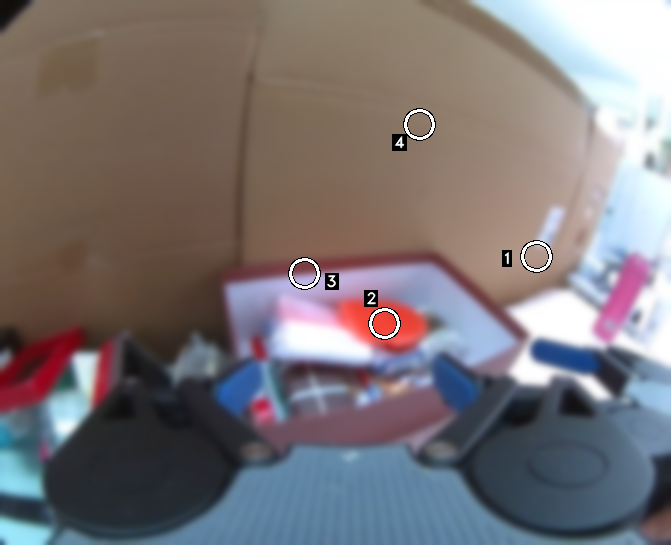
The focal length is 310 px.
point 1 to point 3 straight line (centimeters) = 50.0
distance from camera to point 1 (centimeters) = 56.8
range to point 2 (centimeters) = 34.3
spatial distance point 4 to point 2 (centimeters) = 22.3
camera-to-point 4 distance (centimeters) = 30.1
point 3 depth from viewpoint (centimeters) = 33.6
